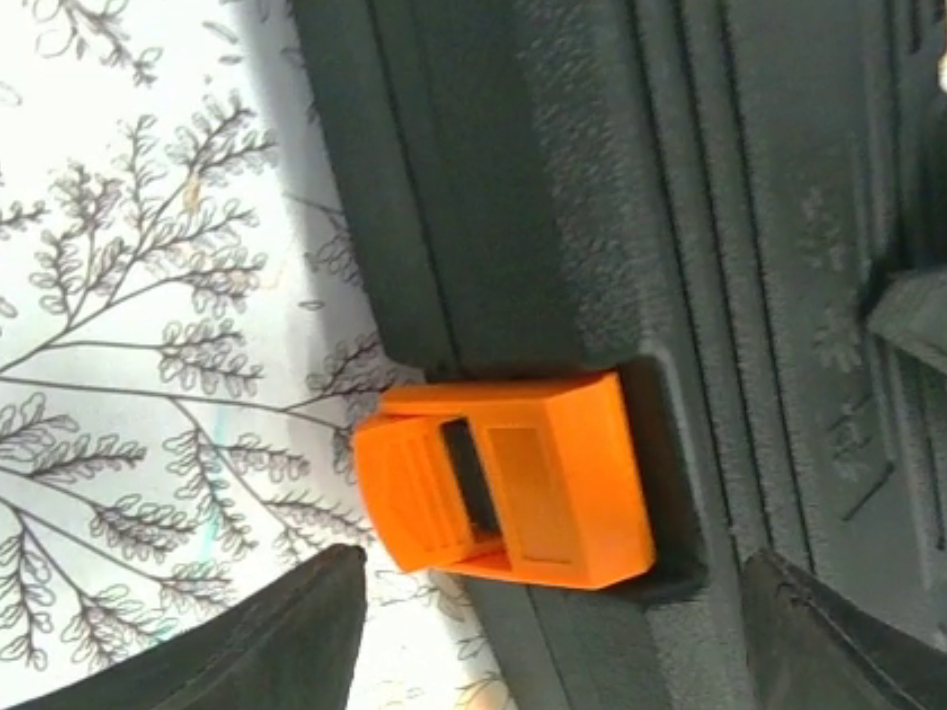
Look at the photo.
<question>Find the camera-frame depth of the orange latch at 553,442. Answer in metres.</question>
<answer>0.139</answer>
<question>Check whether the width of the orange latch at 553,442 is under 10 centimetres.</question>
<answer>yep</answer>
